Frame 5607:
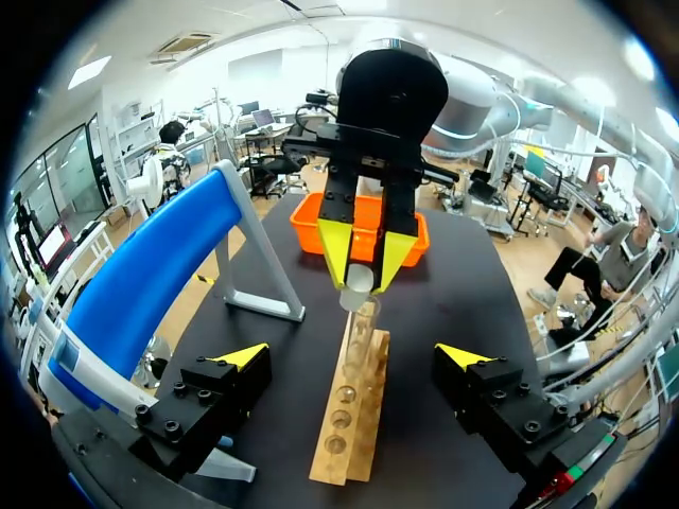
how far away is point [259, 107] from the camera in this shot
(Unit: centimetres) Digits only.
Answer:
411.6
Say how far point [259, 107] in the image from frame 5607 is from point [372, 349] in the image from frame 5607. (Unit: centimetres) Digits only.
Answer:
589.9
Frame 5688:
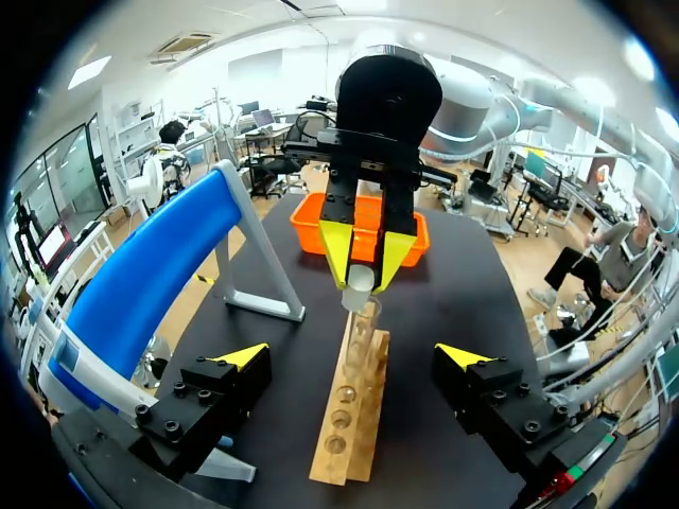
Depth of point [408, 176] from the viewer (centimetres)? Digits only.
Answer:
18.3
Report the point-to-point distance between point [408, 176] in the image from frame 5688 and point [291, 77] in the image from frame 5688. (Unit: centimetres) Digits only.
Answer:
558.0
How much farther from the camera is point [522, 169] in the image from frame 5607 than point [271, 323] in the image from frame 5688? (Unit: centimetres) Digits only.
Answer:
134.3
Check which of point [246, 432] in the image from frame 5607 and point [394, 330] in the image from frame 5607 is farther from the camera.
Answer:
point [394, 330] in the image from frame 5607
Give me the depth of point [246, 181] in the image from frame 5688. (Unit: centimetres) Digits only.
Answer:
226.8
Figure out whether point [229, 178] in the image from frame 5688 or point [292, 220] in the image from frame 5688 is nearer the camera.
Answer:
point [229, 178] in the image from frame 5688
